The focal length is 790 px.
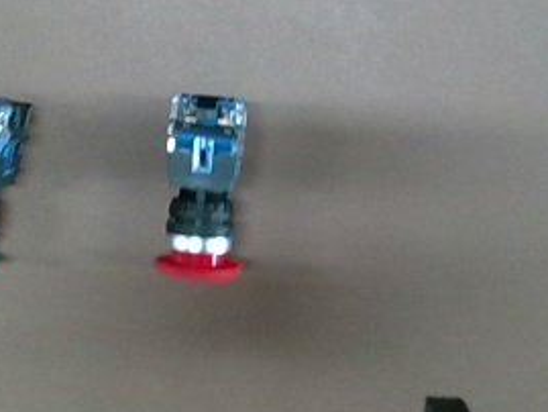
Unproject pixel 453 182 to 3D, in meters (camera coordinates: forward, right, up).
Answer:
(0.364, 0.082, 0.011)

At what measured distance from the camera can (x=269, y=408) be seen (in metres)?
0.386

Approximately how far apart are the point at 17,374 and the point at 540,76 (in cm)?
28.3

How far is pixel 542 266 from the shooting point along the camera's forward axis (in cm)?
37.1

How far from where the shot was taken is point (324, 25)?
351 mm

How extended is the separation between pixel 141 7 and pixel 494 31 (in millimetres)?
159

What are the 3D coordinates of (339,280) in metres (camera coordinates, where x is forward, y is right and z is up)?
(0.374, 0.030, -0.034)

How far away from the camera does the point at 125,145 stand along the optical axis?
0.363m

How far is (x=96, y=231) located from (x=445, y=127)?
0.168m

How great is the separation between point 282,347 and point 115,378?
0.268 ft

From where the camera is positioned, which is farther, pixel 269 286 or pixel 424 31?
pixel 269 286

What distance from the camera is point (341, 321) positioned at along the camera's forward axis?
0.377 metres

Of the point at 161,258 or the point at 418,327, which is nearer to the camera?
the point at 161,258

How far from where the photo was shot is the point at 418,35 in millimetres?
351

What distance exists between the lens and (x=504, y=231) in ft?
1.207

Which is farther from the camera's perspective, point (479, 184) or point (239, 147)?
point (479, 184)

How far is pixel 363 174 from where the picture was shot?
36.4cm

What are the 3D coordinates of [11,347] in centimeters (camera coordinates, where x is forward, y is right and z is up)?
(38.3, -12.6, -6.7)

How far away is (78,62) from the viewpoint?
356 millimetres

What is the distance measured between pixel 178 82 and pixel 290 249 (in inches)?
3.67

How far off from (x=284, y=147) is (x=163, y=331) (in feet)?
0.343
